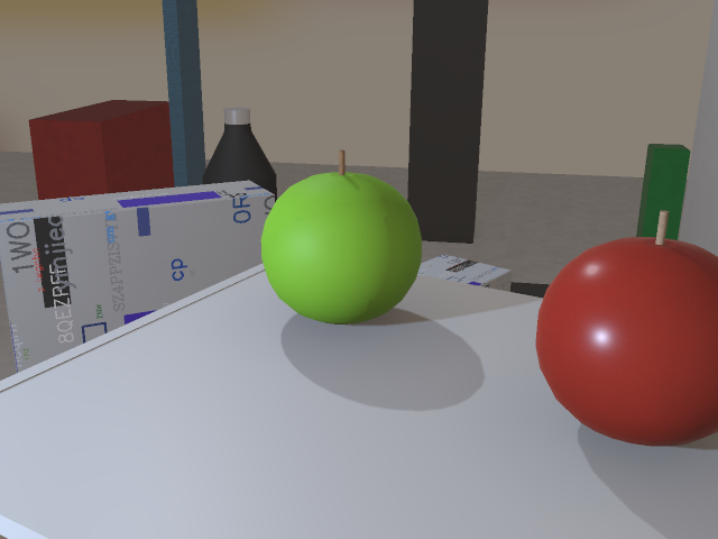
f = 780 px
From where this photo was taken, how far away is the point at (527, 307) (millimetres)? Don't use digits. three hundred sixty-one millimetres
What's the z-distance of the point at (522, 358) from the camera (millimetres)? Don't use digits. three hundred eight millimetres
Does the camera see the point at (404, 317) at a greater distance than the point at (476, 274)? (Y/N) N
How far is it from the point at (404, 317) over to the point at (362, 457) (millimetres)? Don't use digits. one hundred sixteen millimetres
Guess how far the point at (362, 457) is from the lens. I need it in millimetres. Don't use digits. two hundred thirty-nine millimetres
